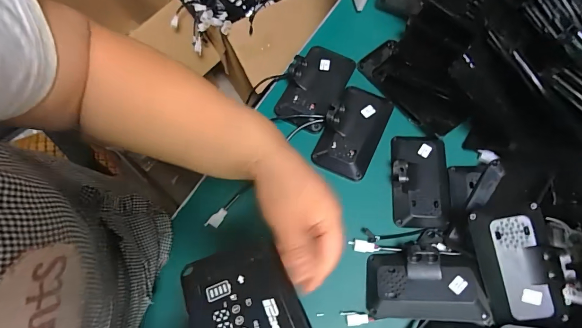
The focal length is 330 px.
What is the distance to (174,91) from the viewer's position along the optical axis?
30.3cm

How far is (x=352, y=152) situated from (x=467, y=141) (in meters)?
0.201

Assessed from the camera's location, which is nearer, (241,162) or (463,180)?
(241,162)

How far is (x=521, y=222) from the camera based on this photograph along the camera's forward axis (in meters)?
0.405

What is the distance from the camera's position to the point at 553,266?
37.6cm

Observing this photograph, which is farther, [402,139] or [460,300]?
[402,139]

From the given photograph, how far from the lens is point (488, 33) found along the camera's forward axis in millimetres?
460

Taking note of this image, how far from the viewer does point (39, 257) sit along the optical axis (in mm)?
238

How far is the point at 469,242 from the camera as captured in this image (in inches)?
18.22

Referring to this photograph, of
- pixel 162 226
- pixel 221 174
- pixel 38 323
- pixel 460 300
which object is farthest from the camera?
pixel 162 226

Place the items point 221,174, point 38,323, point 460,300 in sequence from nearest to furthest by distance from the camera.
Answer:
point 38,323 → point 221,174 → point 460,300

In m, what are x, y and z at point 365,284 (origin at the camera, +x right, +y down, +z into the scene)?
(0.111, 0.179, 0.479)

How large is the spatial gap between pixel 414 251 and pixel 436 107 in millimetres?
244

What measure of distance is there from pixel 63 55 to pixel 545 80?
1.660ft

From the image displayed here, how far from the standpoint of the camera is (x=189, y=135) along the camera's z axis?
0.307m

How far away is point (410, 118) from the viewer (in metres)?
0.564

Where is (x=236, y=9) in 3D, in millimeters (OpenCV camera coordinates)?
(-171, -488, 1081)

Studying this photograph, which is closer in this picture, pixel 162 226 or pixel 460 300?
pixel 460 300

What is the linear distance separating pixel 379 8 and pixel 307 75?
0.221 metres

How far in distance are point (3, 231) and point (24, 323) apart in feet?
0.208

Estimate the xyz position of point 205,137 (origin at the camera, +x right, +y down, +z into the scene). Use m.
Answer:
(-0.076, -0.023, 0.305)

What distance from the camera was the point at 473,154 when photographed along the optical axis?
0.540 metres

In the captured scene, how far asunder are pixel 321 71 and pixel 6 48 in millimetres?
439
